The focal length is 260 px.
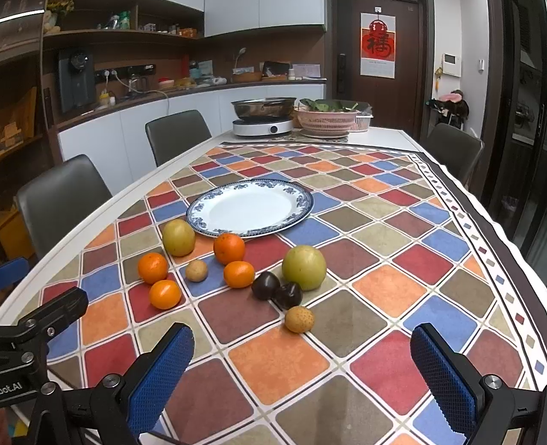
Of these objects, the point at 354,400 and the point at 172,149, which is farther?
the point at 172,149

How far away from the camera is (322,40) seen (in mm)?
1889

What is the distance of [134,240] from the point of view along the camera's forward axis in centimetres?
40.2

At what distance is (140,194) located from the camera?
590 mm

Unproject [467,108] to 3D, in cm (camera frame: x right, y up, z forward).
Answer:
(155.7, 99.9, 159.9)

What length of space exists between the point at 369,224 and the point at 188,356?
0.350m

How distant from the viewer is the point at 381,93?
7.027 ft

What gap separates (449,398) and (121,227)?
1.732 ft

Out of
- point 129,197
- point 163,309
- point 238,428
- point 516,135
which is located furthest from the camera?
point 516,135

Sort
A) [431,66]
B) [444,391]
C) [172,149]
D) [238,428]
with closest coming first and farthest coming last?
[444,391] → [238,428] → [172,149] → [431,66]

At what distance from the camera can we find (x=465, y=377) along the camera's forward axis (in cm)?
5.5

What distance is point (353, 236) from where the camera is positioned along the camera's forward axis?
36.4 cm

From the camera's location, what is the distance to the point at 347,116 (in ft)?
2.806

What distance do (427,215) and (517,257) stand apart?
18.3cm

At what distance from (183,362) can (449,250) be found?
372 mm

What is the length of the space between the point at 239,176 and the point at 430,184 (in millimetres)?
453

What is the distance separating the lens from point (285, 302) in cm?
24.9

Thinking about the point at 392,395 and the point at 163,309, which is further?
the point at 163,309

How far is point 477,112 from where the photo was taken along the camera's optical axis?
1.462 metres

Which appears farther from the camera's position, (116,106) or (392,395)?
(116,106)

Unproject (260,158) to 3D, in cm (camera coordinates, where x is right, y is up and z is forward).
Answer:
(-3.9, 17.9, 73.0)

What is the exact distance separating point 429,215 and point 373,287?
23.3 centimetres

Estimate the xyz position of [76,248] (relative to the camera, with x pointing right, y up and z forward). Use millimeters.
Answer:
(-377, -38, 397)
